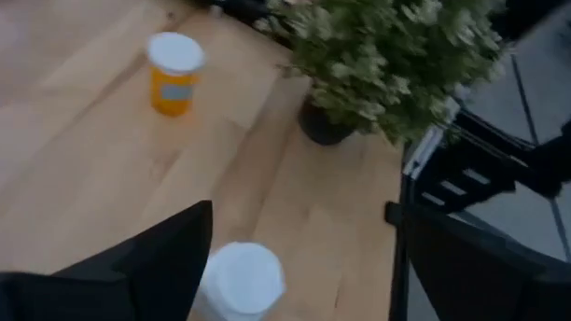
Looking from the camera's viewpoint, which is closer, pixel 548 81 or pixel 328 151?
pixel 328 151

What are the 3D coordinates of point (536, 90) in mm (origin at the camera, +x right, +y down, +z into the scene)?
(2332, -644, 2793)

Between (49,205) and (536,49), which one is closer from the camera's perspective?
(49,205)

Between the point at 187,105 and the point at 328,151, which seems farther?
the point at 328,151

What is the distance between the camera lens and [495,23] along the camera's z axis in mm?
333

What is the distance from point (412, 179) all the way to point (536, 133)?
2.67 meters

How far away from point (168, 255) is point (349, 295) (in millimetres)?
247

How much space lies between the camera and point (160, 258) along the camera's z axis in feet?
0.22

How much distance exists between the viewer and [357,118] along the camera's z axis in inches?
9.17

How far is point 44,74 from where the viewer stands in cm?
27.3

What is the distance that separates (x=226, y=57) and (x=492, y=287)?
0.36 meters

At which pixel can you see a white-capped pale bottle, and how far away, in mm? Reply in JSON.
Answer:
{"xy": [237, 284], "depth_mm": 167}

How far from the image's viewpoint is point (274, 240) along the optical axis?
0.912ft

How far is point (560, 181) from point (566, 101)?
3.45 metres

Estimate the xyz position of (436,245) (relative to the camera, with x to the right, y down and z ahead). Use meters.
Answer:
(0.043, 0.024, 0.086)

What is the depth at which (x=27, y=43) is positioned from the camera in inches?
11.11

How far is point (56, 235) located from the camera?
21.5cm

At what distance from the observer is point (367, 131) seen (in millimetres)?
236
